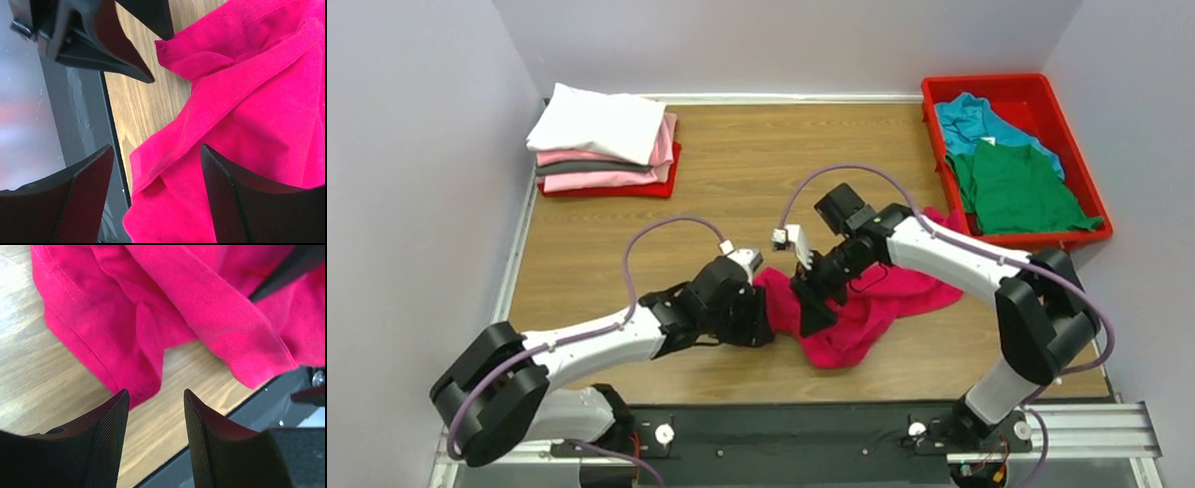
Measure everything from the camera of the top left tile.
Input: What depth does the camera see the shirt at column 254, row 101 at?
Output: around 4.8 inches
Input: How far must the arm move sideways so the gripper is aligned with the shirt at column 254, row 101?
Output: right 2.4 inches
